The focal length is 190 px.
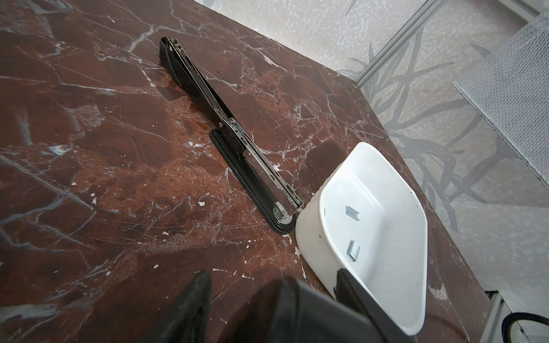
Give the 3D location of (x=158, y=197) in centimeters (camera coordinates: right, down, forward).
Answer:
(-11.1, 2.5, 18.6)

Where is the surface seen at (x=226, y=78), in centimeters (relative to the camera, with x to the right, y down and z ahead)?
(-8.2, -14.7, 33.0)

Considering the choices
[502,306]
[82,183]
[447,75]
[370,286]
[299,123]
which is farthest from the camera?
[447,75]

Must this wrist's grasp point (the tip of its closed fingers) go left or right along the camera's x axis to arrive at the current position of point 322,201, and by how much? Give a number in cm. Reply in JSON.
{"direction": "right", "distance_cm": 5.4}

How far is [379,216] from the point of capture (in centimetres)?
37.0

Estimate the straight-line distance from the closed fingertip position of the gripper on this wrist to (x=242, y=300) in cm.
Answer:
11.3

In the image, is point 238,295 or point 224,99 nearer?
point 238,295

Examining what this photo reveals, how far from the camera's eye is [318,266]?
21.8 cm

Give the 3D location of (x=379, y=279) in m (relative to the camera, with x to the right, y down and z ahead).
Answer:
(0.147, 0.141, 0.267)

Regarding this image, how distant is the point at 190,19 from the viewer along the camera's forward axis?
0.359m

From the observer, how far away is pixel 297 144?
34.8cm

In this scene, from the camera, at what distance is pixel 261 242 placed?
0.723 ft

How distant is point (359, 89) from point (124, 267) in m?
0.793

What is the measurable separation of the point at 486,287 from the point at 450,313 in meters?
0.302

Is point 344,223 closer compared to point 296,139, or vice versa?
point 344,223

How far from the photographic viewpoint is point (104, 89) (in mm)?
210

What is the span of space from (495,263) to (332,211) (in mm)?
544

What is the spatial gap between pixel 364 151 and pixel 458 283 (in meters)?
0.357

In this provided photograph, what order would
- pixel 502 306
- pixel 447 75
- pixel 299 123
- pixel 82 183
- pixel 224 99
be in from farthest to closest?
pixel 447 75 > pixel 502 306 > pixel 299 123 > pixel 224 99 > pixel 82 183

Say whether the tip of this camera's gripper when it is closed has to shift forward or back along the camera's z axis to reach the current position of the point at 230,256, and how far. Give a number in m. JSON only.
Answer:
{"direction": "forward", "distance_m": 0.101}

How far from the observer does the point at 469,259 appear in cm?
53.6

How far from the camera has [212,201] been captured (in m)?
0.214

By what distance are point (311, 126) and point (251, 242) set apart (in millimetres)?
267

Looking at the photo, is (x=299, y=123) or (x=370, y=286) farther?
(x=299, y=123)

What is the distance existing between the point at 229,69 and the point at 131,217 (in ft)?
0.921

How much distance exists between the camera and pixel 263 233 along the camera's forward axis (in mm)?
227

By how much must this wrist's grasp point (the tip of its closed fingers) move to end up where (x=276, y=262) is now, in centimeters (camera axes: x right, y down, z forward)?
(0.4, 4.7, 12.5)
